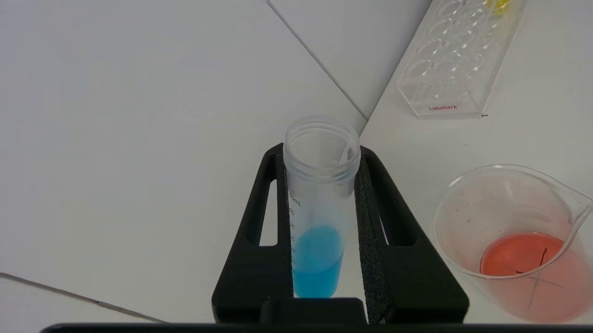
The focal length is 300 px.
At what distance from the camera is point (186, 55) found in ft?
1.10

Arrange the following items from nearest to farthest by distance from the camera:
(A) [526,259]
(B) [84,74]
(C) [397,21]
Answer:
1. (A) [526,259]
2. (B) [84,74]
3. (C) [397,21]

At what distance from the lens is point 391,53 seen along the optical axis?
54.3cm

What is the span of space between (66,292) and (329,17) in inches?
18.57

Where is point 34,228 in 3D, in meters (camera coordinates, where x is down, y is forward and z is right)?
(0.058, 0.270, -0.237)

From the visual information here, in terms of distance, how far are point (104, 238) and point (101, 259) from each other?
0.02m

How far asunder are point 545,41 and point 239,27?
376mm

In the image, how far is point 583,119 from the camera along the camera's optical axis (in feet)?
0.95

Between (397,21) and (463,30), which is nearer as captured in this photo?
(463,30)

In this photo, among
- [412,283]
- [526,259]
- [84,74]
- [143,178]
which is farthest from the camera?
[143,178]

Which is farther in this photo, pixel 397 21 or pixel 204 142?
pixel 397 21

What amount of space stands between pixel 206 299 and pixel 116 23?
32.9 centimetres

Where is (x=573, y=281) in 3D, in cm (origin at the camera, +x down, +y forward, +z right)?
(9.0, 22.8, 21.5)

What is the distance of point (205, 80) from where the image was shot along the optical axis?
0.35 m

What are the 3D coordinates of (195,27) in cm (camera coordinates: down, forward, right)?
(-15.7, 33.9, -11.1)

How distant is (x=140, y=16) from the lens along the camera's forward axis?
306mm

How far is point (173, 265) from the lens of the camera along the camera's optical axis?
0.35m

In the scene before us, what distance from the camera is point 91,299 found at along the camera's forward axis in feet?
0.99

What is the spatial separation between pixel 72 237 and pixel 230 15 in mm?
297

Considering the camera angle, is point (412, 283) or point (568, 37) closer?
point (412, 283)

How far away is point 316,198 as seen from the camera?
4.71 inches

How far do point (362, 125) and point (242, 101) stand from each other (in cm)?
23.0

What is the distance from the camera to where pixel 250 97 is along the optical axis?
38.7 cm
